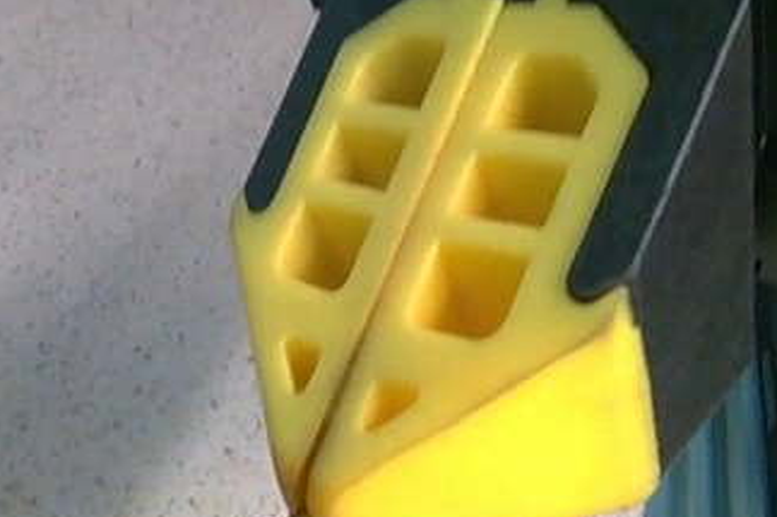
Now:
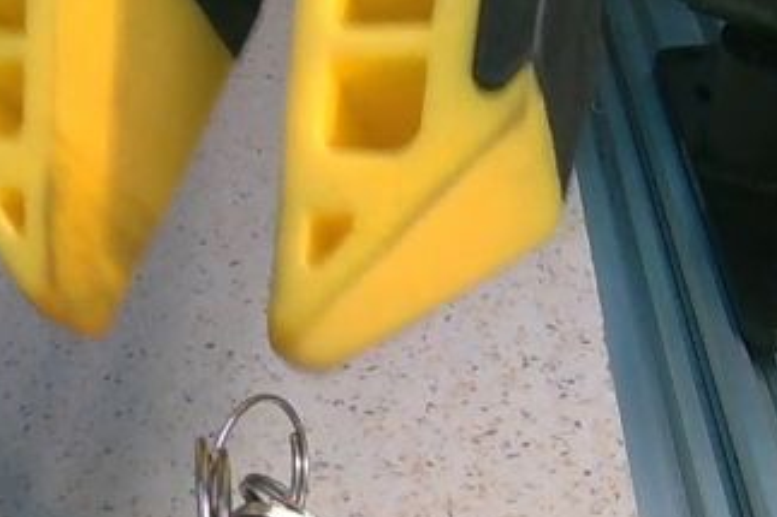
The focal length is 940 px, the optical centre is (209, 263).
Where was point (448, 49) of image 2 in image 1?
moved
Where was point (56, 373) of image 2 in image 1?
[86, 323]
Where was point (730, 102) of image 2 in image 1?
out of view
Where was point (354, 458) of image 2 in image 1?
out of view
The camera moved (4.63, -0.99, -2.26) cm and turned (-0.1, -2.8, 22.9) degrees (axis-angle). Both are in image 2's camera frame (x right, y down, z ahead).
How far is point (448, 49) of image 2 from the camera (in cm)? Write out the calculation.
In image 1: it moved, so can't triangulate
Depth ≈ 9.2 cm
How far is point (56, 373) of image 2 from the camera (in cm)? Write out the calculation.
In image 1: (86, 323)
Lens distortion: small
Corrected for the turn = (86, 323) rotated by (0.1, 2.8, -22.9) degrees = (164, 355)
Parallax in x = 164 − 56 = 108 px
Pixels from centre = 164 − 209 = -45 px
Depth = (focal length × move right − pixels from centre × move ahead) / parallax = (940 × 4.63 − (-45) × (-2.26)) / 108 = (4352.2 − 101.7) / 108 = 4250.5 / 108 = 39.4 cm
